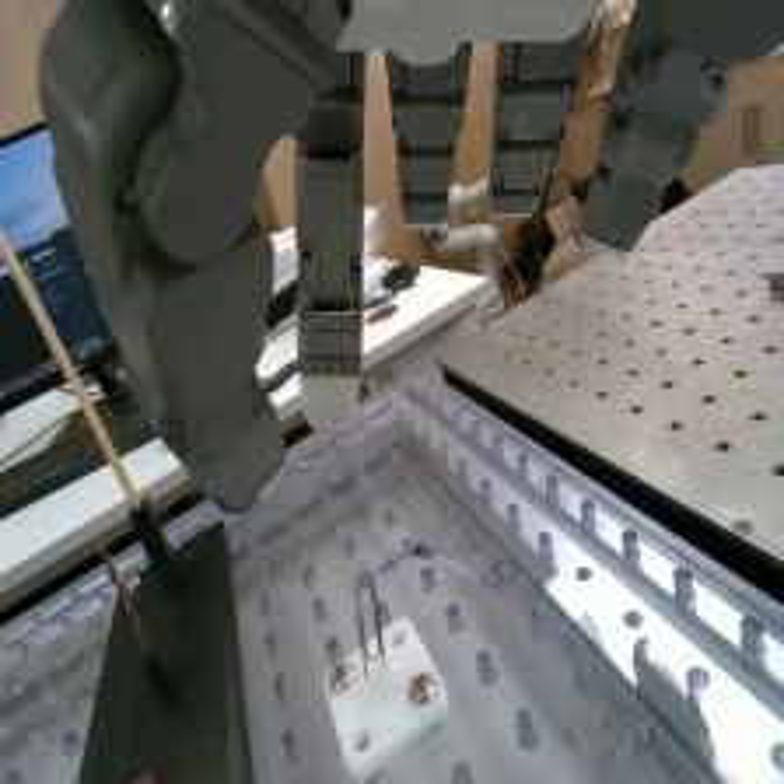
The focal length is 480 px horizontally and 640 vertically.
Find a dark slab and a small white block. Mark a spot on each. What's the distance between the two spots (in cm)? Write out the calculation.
Dark slab: at (173, 666), depth: about 22.4 cm
Small white block: at (386, 705), depth: about 17.2 cm
Difference across the image: about 10.2 cm
Depth difference = 22.4 - 17.2 = 5.2 cm
Distance = sqrt(difference across the image^2 + depth difference^2) = sqrt(10.2^2 + 5.2^2) = 11.4 cm
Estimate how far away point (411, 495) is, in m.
0.279
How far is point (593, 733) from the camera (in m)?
0.149
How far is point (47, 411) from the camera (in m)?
1.073
